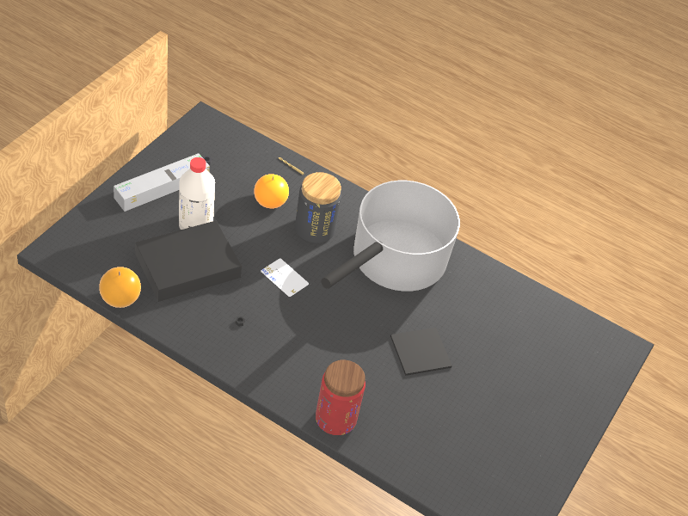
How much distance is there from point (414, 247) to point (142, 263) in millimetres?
553

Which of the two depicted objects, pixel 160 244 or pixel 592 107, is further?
pixel 592 107

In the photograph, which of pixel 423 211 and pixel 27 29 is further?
pixel 27 29

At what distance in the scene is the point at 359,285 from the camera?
2.23 m

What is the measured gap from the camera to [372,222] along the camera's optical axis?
7.668 feet

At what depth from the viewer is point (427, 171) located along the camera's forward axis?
3.47 meters

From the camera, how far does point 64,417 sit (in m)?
2.74

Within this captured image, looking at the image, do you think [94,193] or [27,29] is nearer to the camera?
[94,193]

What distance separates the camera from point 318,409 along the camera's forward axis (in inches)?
77.83

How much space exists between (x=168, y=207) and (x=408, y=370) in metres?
0.61

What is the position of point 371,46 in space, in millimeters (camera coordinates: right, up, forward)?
(93, 724, 3840)

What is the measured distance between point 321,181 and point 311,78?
1.53 m

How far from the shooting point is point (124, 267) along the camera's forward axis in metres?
2.11

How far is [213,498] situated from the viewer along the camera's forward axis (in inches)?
104.12

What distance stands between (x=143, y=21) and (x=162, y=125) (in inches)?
48.75

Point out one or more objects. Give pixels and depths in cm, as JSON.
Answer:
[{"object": "jar", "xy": [318, 207], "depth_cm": 220.8}, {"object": "box", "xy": [152, 184], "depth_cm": 229.4}]

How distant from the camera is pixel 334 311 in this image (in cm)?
218.2

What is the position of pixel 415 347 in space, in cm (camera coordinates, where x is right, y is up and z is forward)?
(13.7, -17.1, 214.0)
